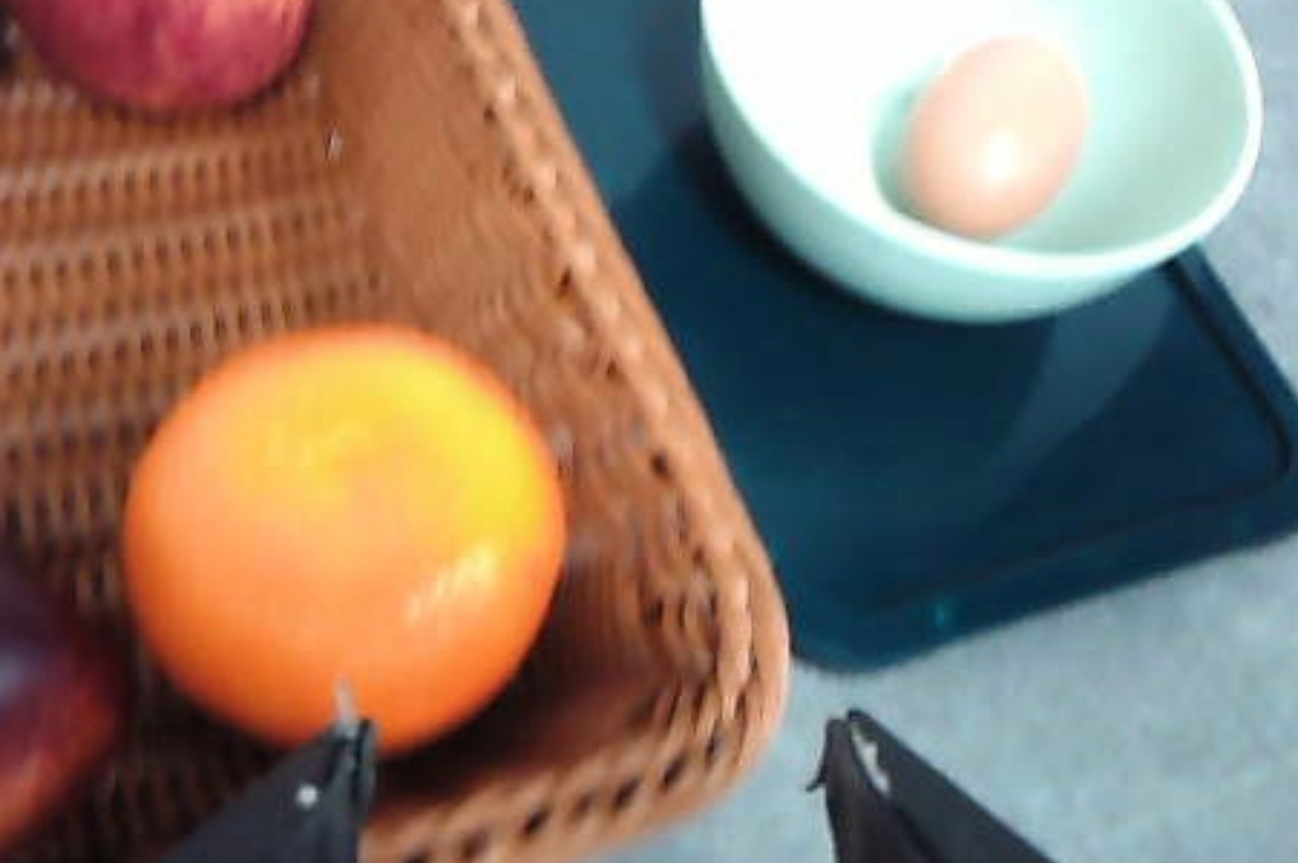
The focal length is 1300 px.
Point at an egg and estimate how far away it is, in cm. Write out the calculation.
Location: (994, 139)
Endpoints: (919, 98), (1069, 173)
Size in pixels = sqrt((1069 - 919)**2 + (173 - 98)**2) = 168 px
Real size ~ 4.3 cm
Distance = focal length * real size / size in pixels = 1300 * 4.3 / 168 = 33.3 cm
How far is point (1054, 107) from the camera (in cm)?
34.0
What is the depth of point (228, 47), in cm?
28.4
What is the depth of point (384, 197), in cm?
30.4
